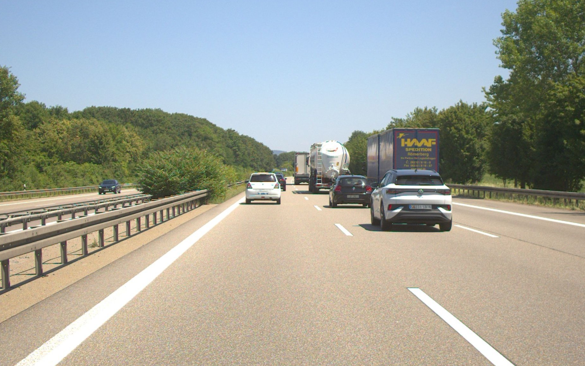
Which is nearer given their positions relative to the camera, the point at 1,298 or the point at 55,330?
the point at 55,330

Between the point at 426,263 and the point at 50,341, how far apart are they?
9.75 meters

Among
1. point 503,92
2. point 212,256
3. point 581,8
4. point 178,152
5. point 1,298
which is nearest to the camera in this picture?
point 1,298

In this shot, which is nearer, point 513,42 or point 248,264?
point 248,264

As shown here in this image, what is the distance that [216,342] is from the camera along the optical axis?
9.77 metres

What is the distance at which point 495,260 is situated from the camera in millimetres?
19204

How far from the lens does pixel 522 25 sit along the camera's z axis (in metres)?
70.7

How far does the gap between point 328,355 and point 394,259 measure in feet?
33.5

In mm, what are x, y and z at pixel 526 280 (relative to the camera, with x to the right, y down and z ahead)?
(3338, 1382, 15643)

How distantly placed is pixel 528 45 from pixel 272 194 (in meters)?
26.5

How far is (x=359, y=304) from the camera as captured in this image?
1261 cm

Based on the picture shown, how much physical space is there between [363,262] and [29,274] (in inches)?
218

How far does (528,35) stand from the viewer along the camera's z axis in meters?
70.5

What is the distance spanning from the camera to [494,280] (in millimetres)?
15662

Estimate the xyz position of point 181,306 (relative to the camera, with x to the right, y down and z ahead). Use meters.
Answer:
(-1.25, 1.38, 12.35)

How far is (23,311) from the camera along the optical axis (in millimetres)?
11835

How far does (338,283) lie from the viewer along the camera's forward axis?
590 inches

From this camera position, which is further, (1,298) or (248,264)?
(248,264)

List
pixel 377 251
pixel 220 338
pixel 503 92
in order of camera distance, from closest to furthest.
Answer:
pixel 220 338 → pixel 377 251 → pixel 503 92

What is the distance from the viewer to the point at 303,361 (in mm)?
8746

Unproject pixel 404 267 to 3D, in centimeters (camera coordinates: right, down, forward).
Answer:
(180, 134, 1757)

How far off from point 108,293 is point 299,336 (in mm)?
4062

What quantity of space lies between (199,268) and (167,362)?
8467 mm
